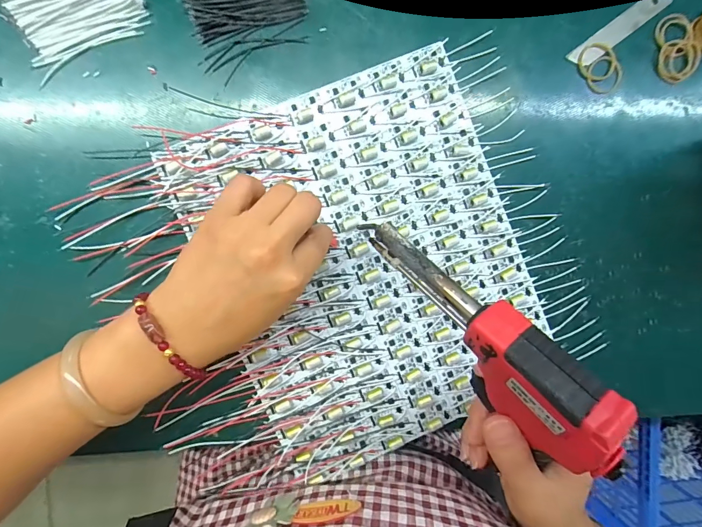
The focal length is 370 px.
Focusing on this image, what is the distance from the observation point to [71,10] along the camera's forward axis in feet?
0.87

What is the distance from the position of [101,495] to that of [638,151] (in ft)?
4.42

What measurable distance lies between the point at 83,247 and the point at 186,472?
26.6cm

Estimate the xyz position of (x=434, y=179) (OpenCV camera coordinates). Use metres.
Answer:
(0.068, -0.068, 0.306)

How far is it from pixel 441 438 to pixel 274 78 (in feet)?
1.16

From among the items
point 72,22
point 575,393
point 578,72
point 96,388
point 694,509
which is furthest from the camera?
point 694,509

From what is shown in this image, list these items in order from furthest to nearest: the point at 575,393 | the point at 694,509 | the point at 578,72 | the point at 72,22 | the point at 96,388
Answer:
the point at 694,509, the point at 578,72, the point at 72,22, the point at 96,388, the point at 575,393

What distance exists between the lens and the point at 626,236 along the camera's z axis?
326 millimetres

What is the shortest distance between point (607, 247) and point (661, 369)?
12.0 cm

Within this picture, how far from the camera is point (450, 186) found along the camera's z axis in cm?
30.7

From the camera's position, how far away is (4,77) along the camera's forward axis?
273 millimetres

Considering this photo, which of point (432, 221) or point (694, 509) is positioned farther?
point (694, 509)

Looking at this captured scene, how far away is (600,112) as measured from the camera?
31.5cm

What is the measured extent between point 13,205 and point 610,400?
0.40 metres

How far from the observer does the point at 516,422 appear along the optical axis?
0.701 ft

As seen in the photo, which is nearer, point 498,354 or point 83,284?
point 498,354

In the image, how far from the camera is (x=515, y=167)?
31.0 cm

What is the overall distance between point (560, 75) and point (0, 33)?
42.9 centimetres

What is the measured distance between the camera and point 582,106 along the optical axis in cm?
31.4

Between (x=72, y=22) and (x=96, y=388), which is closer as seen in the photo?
(x=96, y=388)

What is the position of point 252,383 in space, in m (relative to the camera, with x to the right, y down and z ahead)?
(-0.078, 0.096, 0.298)

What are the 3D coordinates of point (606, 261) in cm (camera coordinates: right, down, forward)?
(22.3, -0.2, 32.6)

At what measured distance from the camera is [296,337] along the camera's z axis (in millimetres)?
295
